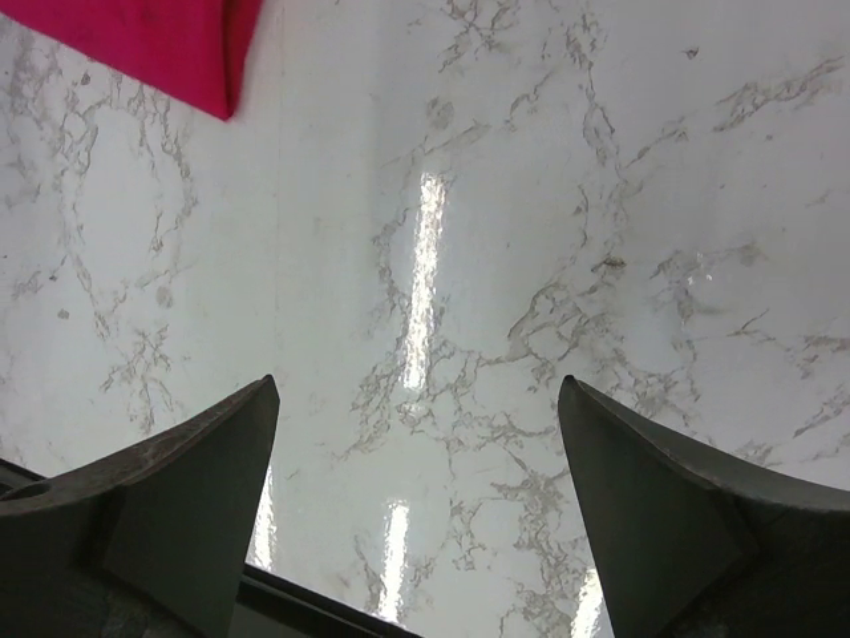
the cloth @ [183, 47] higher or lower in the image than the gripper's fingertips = higher
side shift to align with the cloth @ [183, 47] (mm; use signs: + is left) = 113
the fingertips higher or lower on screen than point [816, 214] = lower
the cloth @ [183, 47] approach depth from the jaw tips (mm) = 184
